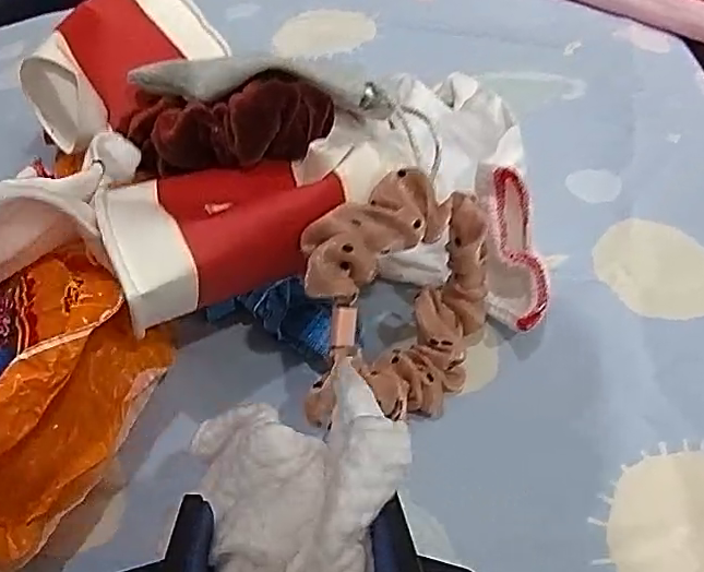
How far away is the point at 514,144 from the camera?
0.25m

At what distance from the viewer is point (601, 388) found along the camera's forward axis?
0.680 feet

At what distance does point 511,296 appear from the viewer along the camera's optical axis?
8.44 inches

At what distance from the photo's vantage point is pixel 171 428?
211 millimetres

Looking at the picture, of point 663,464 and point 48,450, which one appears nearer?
point 48,450

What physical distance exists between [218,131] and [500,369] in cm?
12.1

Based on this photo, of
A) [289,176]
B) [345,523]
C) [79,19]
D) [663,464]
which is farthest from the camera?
[79,19]

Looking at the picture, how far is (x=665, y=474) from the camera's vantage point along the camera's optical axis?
0.605 ft

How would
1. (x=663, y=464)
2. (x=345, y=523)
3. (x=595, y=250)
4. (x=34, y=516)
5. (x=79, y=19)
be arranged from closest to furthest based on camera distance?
(x=345, y=523), (x=34, y=516), (x=663, y=464), (x=595, y=250), (x=79, y=19)

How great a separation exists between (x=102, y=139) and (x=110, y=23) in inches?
3.39

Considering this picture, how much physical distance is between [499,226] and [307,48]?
8.57 inches

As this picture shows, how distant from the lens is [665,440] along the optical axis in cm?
19.2

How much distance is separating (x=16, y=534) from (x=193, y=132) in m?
0.14

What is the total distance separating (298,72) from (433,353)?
0.11 meters

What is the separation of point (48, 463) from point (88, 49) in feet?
0.63

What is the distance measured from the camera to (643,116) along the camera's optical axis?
0.31 meters

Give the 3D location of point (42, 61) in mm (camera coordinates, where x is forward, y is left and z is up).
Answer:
(258, 130, 99)

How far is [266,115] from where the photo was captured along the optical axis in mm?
226

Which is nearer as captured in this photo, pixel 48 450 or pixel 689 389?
pixel 48 450

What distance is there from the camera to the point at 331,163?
7.97 inches

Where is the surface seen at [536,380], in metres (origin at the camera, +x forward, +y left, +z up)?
(0.212, -0.060, -0.030)

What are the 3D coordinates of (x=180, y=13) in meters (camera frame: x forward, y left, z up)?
(0.300, 0.079, 0.133)

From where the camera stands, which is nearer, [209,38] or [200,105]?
[200,105]
